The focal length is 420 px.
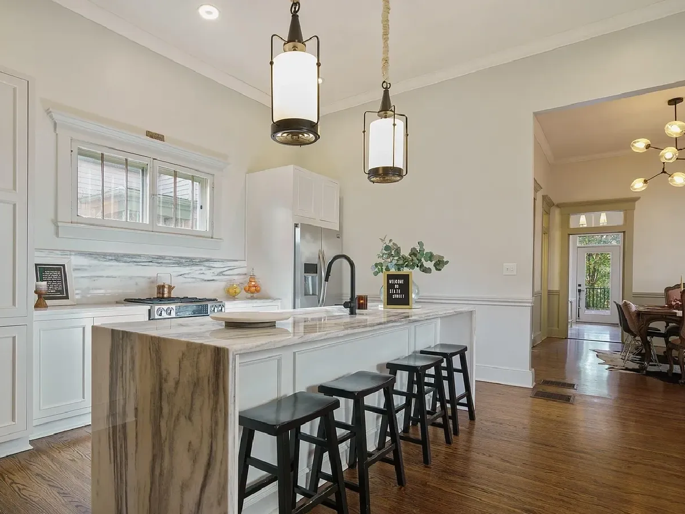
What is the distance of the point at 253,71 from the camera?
4758mm

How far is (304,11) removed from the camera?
370 centimetres

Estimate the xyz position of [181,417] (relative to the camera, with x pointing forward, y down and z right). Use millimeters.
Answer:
(1445, 562, -564)

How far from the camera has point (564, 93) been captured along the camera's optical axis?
4201 mm

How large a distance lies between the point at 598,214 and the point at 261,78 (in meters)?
7.65

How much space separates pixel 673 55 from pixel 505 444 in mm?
3592

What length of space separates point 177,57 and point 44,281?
2569 millimetres

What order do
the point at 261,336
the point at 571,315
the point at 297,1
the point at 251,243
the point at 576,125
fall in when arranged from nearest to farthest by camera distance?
the point at 261,336
the point at 297,1
the point at 251,243
the point at 576,125
the point at 571,315

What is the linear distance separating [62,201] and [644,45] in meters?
5.20

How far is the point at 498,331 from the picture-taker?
448 centimetres

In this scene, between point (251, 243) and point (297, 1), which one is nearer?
point (297, 1)

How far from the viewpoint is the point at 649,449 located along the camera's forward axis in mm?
2743

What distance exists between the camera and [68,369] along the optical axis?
2897mm

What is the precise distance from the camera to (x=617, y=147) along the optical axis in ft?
23.3

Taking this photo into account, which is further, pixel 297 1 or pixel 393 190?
pixel 393 190

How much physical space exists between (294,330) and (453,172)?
3633 millimetres

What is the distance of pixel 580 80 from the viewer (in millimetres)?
4122

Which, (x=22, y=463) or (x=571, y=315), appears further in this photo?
(x=571, y=315)

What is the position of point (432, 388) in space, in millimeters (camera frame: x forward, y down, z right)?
(2921, 909, 620)

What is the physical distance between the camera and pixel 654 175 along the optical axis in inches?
277

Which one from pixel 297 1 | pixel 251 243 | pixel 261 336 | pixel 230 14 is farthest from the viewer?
pixel 251 243

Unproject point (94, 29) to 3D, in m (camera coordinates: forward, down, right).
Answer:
(3.58, -1.98, -2.16)

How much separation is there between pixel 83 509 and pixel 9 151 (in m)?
2.12
